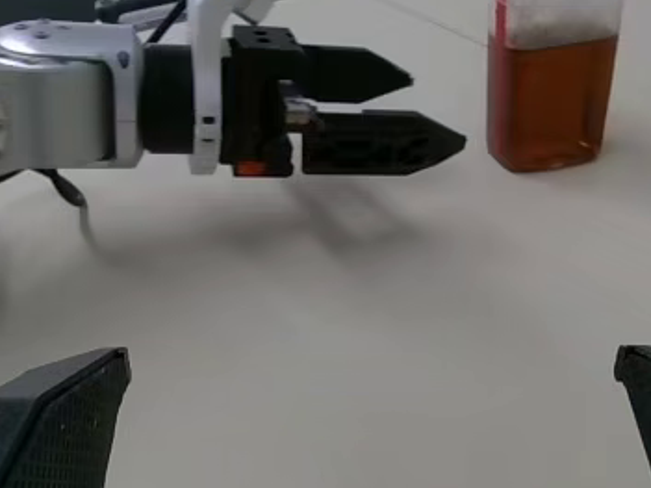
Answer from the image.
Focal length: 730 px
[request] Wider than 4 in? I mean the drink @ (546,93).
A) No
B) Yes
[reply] A
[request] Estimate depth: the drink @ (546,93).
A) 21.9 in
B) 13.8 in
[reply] B
